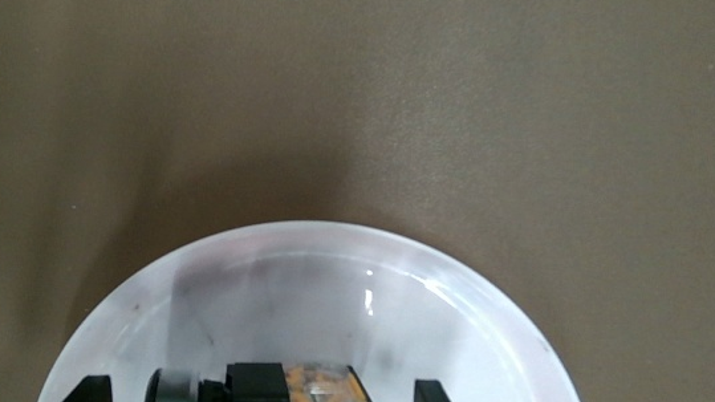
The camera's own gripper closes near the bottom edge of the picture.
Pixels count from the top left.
Let me know the depth of the white plate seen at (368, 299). -> It's 0.173m away.
What direction, left or right, puts the gripper in line with the white plate? -> Right, as far as I can tell.
What is the vertical displacement of the white plate from the gripper axis in the tool frame? -> 0.027m up relative to the gripper axis.
